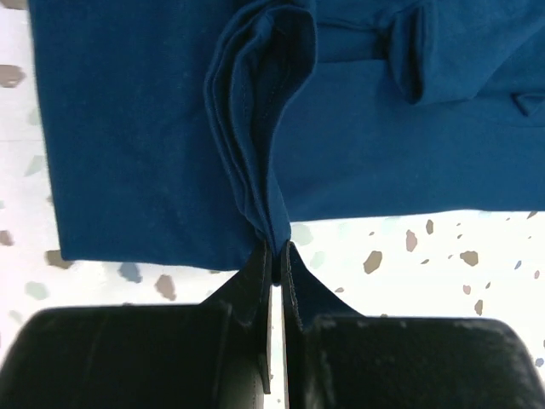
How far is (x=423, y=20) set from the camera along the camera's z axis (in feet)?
0.655

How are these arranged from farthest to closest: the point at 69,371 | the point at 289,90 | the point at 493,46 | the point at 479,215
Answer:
the point at 479,215, the point at 493,46, the point at 289,90, the point at 69,371

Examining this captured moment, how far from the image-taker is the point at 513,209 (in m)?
0.298

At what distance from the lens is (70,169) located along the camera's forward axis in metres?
0.188

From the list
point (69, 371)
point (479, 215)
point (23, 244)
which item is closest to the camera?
point (69, 371)

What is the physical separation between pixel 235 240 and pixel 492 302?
0.910 ft

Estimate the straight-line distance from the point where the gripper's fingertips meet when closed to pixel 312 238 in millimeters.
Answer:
109

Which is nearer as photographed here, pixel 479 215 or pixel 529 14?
pixel 529 14

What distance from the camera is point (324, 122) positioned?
225mm

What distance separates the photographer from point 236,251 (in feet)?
0.692

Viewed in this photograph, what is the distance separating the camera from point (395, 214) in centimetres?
26.4

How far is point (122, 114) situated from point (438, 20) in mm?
201

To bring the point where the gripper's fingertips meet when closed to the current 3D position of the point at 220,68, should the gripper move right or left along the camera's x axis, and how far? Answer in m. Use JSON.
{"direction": "left", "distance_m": 0.025}

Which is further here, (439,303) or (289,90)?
(439,303)

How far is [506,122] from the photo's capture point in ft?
0.882

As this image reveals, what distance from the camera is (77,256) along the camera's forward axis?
201 millimetres

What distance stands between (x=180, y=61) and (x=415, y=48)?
14.2cm

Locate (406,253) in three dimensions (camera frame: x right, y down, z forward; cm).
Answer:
(10.8, 3.7, 28.4)

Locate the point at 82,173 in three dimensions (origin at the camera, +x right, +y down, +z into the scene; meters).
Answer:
(-0.112, -0.021, 0.190)

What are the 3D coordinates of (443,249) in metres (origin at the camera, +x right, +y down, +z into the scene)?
(0.145, 0.035, 0.294)

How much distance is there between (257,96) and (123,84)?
0.258 ft

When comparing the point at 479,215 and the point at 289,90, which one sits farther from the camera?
the point at 479,215

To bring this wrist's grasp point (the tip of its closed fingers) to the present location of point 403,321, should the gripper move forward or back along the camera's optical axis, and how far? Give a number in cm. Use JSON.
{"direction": "back", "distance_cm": 11.6}

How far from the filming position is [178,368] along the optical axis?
0.100 feet

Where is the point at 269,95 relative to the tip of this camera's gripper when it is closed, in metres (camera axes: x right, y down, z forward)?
(-0.003, -0.073, 0.012)

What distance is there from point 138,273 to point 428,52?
0.231 metres

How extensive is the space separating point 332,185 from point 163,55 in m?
0.132
